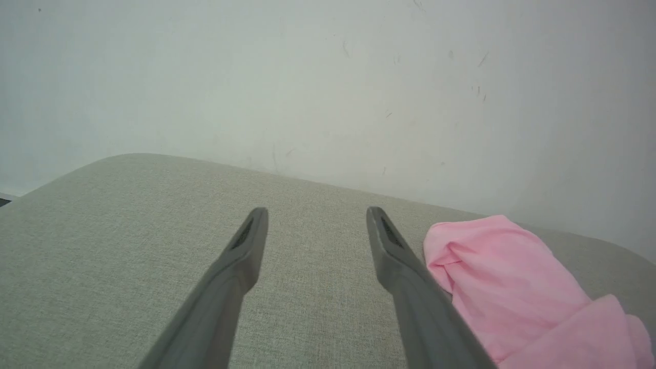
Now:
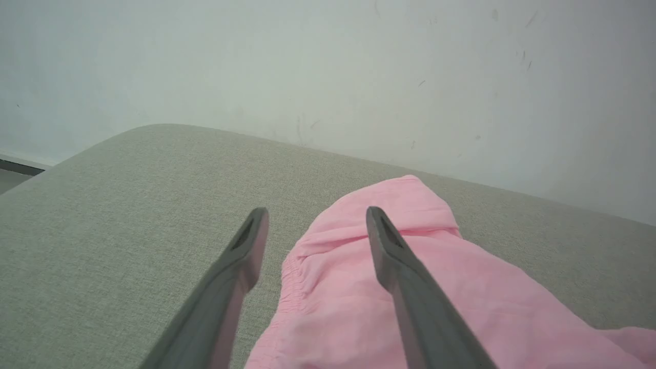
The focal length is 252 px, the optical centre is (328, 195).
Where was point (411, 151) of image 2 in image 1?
[383, 177]
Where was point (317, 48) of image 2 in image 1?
[291, 82]
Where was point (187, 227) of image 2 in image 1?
[157, 263]
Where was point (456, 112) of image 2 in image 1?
[422, 141]
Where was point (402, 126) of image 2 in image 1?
[373, 154]
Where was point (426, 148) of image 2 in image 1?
[396, 174]
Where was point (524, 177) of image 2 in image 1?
[488, 199]
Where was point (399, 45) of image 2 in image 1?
[367, 80]
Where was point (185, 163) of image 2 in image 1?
[156, 195]
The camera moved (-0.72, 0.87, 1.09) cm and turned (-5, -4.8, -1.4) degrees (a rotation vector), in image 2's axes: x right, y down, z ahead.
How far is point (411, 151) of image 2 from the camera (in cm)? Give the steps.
Same point in image 1: (383, 177)
Lens distortion: small
Corrected for the turn = (383, 177) rotated by (5, 4.8, 1.4) degrees = (407, 156)
Parallax in y = 156 - 151 = 5 px, too small to triangulate
Depth ≈ 57.5 cm
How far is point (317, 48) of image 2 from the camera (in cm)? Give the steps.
Same point in image 1: (291, 82)
Lens distortion: small
Corrected for the turn = (291, 82) rotated by (5, 4.8, 1.4) degrees = (314, 55)
Parallax in y = 55 - 48 = 7 px, too small to triangulate
Depth ≈ 49.0 cm
